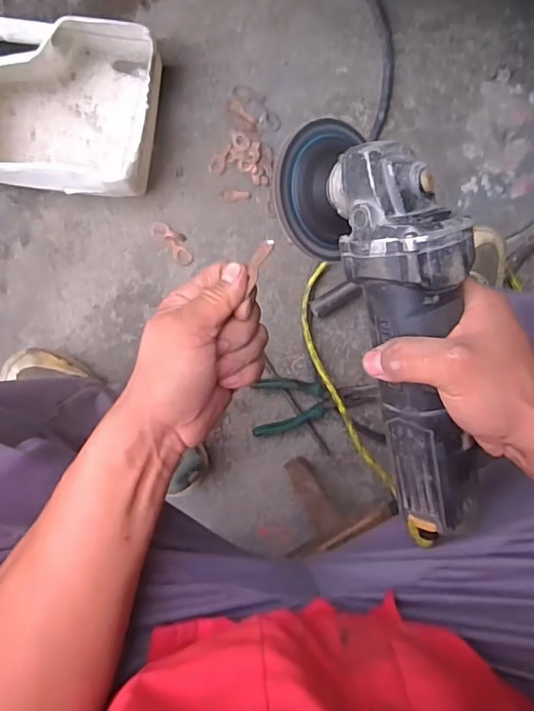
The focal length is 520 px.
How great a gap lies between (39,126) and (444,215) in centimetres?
62.1

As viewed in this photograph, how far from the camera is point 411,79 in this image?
2.335 feet

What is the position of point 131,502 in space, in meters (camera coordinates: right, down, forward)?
(-0.081, 0.086, 0.329)

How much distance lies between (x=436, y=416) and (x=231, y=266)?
158mm

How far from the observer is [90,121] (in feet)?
2.29

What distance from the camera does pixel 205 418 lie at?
13.61 inches

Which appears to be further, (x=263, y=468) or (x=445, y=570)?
(x=263, y=468)

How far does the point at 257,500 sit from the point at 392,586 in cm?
38.7

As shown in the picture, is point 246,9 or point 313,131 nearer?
point 313,131

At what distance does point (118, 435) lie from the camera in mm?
322

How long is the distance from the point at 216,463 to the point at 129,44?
0.58m

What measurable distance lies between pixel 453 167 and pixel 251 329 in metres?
0.55

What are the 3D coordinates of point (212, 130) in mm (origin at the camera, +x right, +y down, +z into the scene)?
(-75, -315, 701)

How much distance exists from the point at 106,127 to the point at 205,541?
1.821 ft

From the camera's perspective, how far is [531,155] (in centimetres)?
74.8

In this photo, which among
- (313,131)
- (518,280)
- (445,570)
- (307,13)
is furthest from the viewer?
(518,280)

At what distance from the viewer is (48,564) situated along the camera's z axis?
31.2 cm

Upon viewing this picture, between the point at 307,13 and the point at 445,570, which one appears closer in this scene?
the point at 445,570

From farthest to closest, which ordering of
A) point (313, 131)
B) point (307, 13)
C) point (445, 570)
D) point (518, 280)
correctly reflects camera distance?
point (518, 280), point (307, 13), point (445, 570), point (313, 131)

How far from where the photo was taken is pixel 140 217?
0.71 m

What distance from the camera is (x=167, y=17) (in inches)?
27.25

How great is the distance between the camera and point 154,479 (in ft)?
1.11

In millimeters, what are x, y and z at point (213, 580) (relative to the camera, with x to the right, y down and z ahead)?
(-38, 161, 404)
